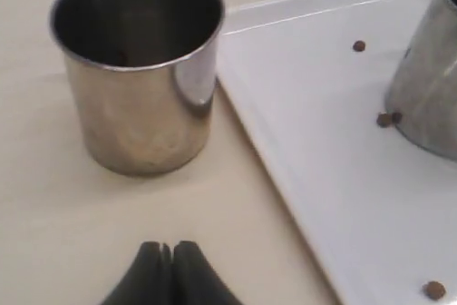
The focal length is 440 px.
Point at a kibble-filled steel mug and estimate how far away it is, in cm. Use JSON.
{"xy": [137, 37], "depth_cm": 25.7}
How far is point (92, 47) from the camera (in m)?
0.242
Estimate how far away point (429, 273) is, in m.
0.207
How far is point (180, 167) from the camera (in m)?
0.251
